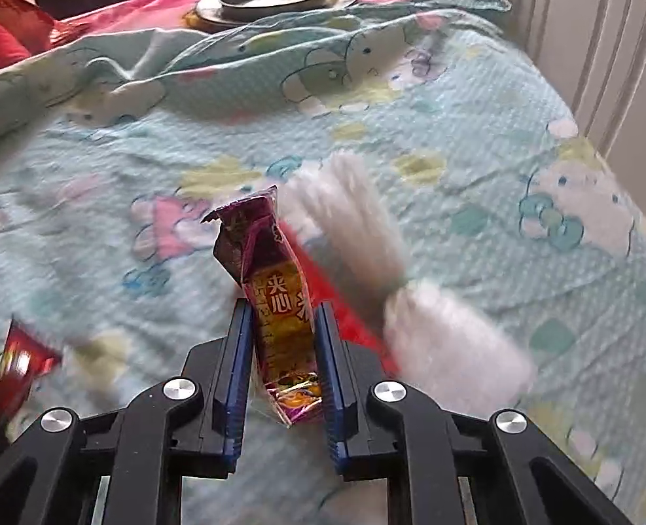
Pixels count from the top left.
| nearest pick (the spot at pixel 86,385, the spot at pixel 611,239) | the spot at pixel 86,385 |
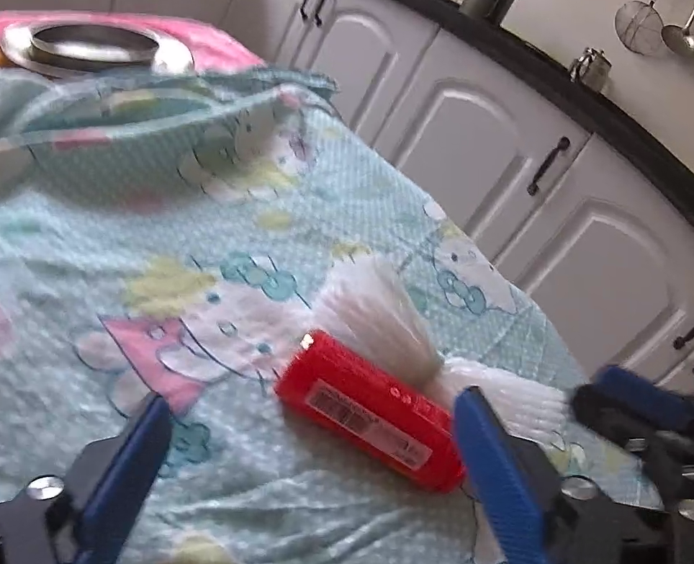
| nearest pick (the spot at pixel 209,182, the spot at pixel 448,220) | the spot at pixel 209,182 |
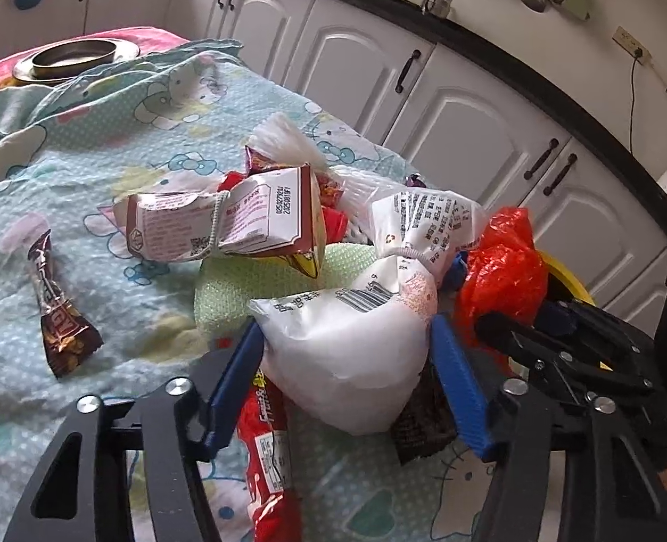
| nearest pick (the spot at pixel 558,158, the spot at pixel 186,187) | the spot at pixel 186,187 |
